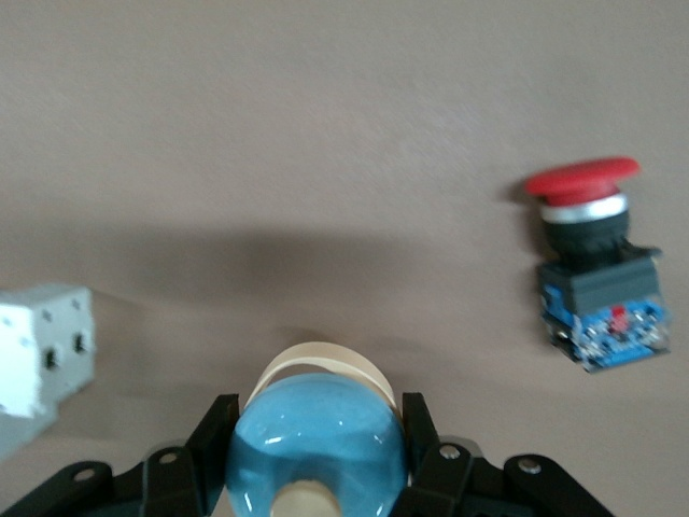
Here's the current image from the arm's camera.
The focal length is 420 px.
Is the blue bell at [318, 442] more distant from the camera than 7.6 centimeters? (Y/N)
Y
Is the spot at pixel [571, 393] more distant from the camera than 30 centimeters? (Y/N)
N
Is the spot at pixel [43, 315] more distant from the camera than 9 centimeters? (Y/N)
Y
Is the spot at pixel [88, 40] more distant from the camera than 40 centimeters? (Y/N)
N
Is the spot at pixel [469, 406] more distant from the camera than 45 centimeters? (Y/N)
N
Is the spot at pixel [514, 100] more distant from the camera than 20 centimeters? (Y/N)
N
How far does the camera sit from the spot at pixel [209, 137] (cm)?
17.2 centimeters
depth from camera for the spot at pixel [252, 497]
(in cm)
11.6 centimeters
